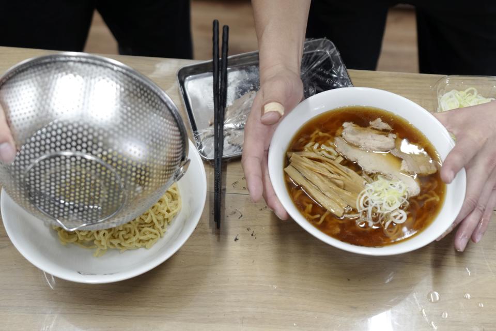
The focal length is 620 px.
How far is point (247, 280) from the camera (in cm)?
63.4
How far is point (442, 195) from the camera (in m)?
0.616
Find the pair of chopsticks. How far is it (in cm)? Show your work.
Location: (218, 114)
Edge pixels: (217, 21), (217, 227)
Apparent size = 227 - 21 = 206 px
Physical size ≈ 22.5 cm
Depth = focal length × physical size / apparent size = 620 × 22.5 / 206 = 67.7 cm
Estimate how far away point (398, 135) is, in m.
0.656
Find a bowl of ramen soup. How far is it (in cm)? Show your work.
Location: (365, 171)
Edge pixels: (275, 132), (458, 211)
Apparent size = √((458 - 275)² + (211 - 132)²) = 199 px
Physical size ≈ 20.3 cm
Depth = focal length × physical size / apparent size = 620 × 20.3 / 199 = 63.2 cm
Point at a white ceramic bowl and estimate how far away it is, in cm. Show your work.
Location: (385, 104)
Edge pixels: (281, 121), (462, 202)
Apparent size = √((462 - 281)² + (202 - 121)²) = 198 px
Physical size ≈ 20.2 cm
Depth = focal length × physical size / apparent size = 620 × 20.2 / 198 = 63.3 cm
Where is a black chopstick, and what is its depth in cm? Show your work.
Location: (216, 120)
Edge pixels: (215, 19), (218, 227)
Apparent size = √((218 - 215)² + (227 - 19)²) = 208 px
Physical size ≈ 22.0 cm
Depth = focal length × physical size / apparent size = 620 × 22.0 / 208 = 65.6 cm
